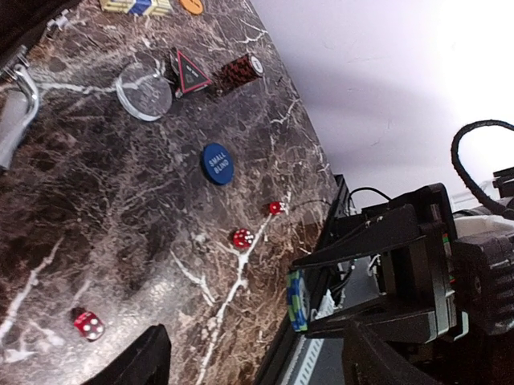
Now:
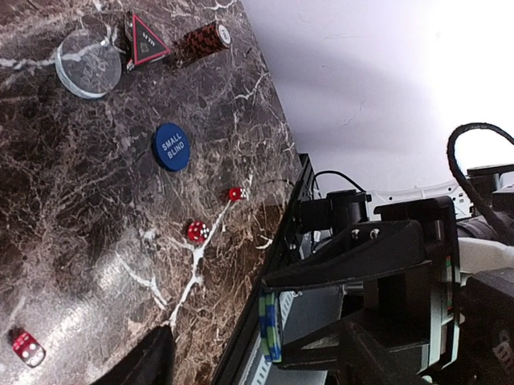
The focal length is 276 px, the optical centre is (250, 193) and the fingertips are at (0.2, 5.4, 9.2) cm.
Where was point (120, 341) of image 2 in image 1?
[171, 330]
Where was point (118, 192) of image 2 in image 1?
[173, 199]
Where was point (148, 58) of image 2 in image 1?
[193, 87]
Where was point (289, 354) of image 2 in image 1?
[315, 325]
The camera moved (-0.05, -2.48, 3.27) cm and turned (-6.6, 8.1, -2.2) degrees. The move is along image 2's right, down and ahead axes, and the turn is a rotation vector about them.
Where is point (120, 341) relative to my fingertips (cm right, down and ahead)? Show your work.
Same point in image 1: (171, 330)
Lens distortion: too large to triangulate
Depth by eye ≈ 17.5 cm
Right of the camera ≈ -9.9 cm
Down from the camera ≈ 11.3 cm
Offset = (right, down, depth) - fingertips = (-9.9, 11.3, 17.5) - (0.2, 5.4, 9.2) = (-10.1, 5.9, 8.3) cm
If I closed now, would that point be between the fingertips? no
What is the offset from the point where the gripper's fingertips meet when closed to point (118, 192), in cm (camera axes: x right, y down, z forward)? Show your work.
Same point in image 1: (173, 199)
Lens distortion: noticeable, but triangulation still works here
Corrected for the turn = (173, 199) rotated by (6.6, -8.1, 2.2) degrees = (129, 163)
Shift in y = 163 - 192 = -29 px
Pixels from centre = 163 - 193 = -30 px
Depth = (focal length · move down - pixels from centre · move ahead) / shift = (276 · (-2.48) - (-30) · 3.27) / (-29) = (-684.48 - (-98.1)) / (-29) = -586.38 / (-29) = 20.2 cm
Right of the camera ≈ -10.4 cm
Down from the camera ≈ -0.1 cm
Offset = (right, down, depth) - fingertips = (-10.4, -0.1, 20.2) - (0.2, 5.4, 9.2) = (-10.6, -5.5, 11.0) cm
If I closed now, would that point be between the fingertips? no
